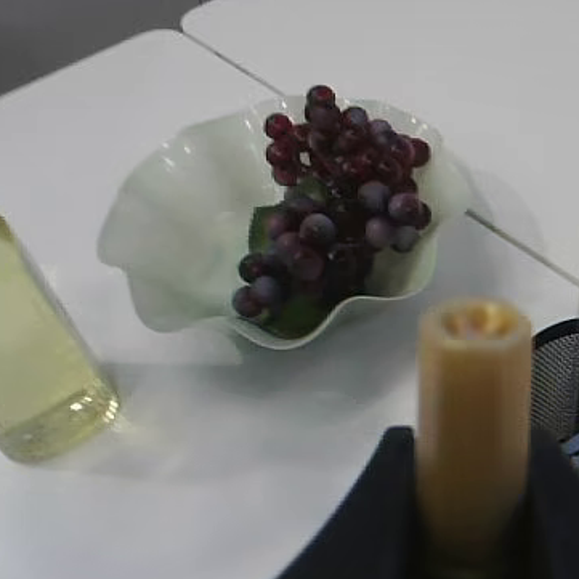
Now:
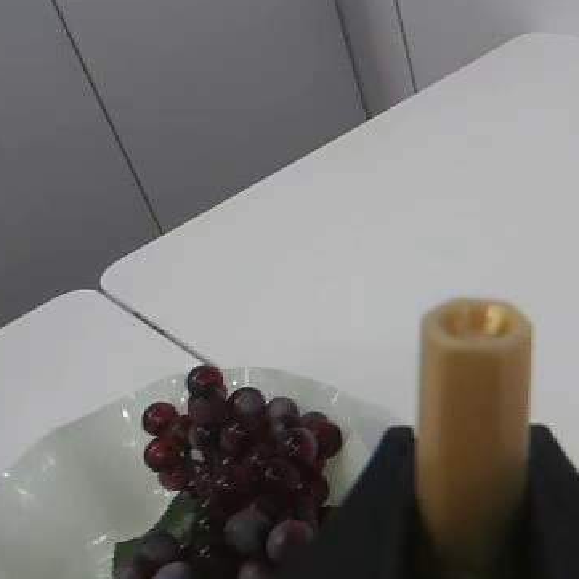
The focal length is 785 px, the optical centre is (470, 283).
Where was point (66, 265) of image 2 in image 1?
[114, 13]
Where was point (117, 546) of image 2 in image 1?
[256, 210]
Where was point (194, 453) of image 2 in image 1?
[303, 157]
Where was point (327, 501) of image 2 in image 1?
[414, 200]
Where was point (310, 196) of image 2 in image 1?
out of view
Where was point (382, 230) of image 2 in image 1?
[441, 9]
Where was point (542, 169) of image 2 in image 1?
out of view
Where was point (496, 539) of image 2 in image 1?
on the gripper
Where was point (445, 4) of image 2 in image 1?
out of view
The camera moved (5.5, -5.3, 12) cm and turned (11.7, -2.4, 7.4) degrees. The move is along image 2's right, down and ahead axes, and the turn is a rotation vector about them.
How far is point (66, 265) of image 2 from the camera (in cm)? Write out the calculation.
In image 1: (114, 13)
Lens distortion: small
Without the rotation = (114, 13) rotated by (-11.7, 2.4, -7.4) degrees = (147, 228)
Disparity in x = 147 - 66 = 81 px
Pixels from centre = 147 - 470 = -323 px
Depth = (focal length * move right - pixels from centre * move ahead) / disparity = (785 * 5.5 - (-323) * 12) / 81 = (4317.5 - (-3876)) / 81 = 8193.5 / 81 = 101.2 cm
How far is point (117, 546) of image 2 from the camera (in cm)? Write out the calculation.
In image 1: (256, 210)
Lens distortion: small
Without the rotation = (256, 210) rotated by (-11.7, 2.4, -7.4) degrees = (293, 396)
Disparity in x = 293 - 117 = 176 px
Pixels from centre = 293 - 470 = -177 px
Depth = (focal length * move right - pixels from centre * move ahead) / disparity = (785 * 5.5 - (-177) * 12) / 176 = (4317.5 - (-2124)) / 176 = 6441.5 / 176 = 36.6 cm
